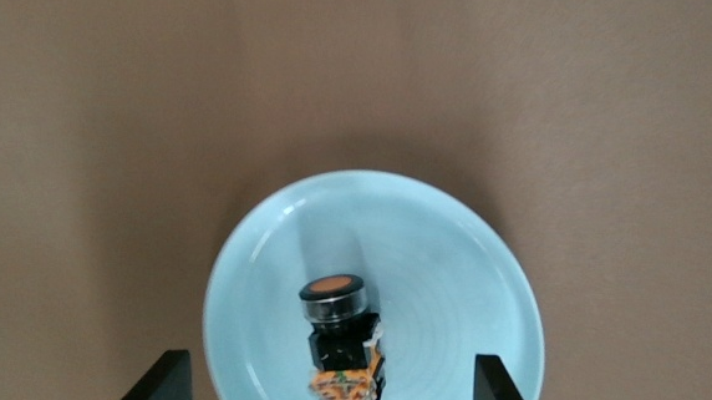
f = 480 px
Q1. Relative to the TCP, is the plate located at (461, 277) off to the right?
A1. Yep.

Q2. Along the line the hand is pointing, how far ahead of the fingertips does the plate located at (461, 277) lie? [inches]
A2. 3.5 in from the fingertips.

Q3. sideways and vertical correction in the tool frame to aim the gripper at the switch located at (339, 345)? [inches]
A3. It's 0.1 in left and 1.0 in down in the gripper's frame.

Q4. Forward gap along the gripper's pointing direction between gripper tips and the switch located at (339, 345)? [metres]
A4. 0.069 m forward.

